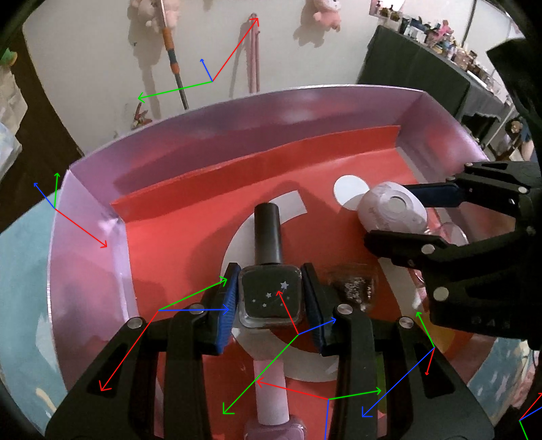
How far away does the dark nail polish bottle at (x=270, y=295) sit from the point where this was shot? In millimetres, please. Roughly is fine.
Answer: around 100 mm
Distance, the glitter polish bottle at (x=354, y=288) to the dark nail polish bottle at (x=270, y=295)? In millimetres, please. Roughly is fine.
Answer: around 46 mm
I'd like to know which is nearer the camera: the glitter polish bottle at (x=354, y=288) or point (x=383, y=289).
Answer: the glitter polish bottle at (x=354, y=288)
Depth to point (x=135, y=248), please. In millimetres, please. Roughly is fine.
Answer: around 130 mm
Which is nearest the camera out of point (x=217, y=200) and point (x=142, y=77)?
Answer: point (x=217, y=200)
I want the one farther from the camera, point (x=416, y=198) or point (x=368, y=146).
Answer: point (x=368, y=146)
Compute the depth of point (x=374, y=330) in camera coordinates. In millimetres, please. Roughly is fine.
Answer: around 64 mm
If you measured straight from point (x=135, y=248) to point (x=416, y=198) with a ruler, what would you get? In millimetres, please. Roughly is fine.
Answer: around 208 mm
